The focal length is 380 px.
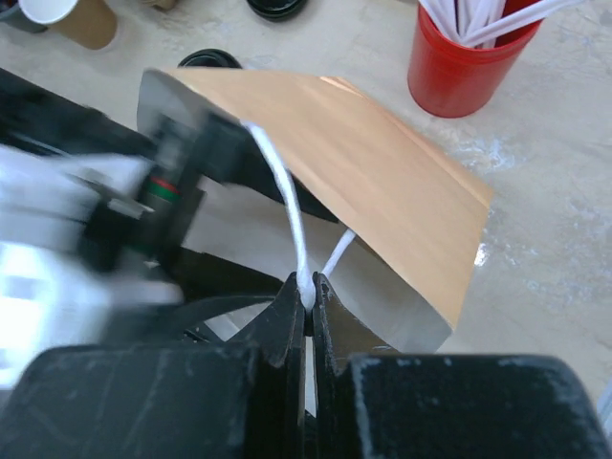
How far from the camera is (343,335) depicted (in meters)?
0.084

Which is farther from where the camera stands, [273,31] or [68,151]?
[273,31]

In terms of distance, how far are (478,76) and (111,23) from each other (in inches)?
19.45

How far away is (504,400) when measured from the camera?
0.031 metres

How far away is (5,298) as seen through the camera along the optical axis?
3.75 inches

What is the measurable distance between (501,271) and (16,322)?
448mm

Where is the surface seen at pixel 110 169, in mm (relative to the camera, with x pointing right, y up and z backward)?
(-83, 27, -152)

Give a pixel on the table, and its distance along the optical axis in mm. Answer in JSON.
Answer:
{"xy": [574, 239], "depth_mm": 421}

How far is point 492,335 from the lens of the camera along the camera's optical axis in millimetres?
430

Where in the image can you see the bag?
(382, 172)

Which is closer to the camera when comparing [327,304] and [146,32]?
[327,304]

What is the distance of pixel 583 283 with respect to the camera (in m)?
0.417

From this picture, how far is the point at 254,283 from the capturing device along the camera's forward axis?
0.234m

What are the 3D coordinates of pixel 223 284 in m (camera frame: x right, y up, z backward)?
(-0.050, -0.027, -0.209)

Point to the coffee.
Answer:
[8,5]

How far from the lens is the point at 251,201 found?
49.0 cm

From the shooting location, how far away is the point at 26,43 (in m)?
0.570

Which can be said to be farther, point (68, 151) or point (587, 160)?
point (587, 160)

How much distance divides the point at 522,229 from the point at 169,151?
16.33 inches

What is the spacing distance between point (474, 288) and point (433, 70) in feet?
0.801
